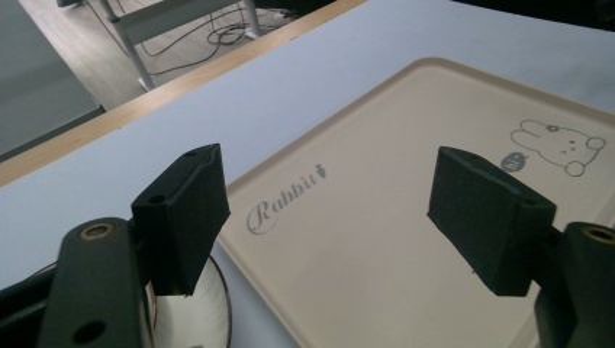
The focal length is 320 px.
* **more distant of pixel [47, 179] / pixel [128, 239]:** Pixel [47, 179]
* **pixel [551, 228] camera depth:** 3.0 inches
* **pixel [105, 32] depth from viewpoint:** 100.7 inches
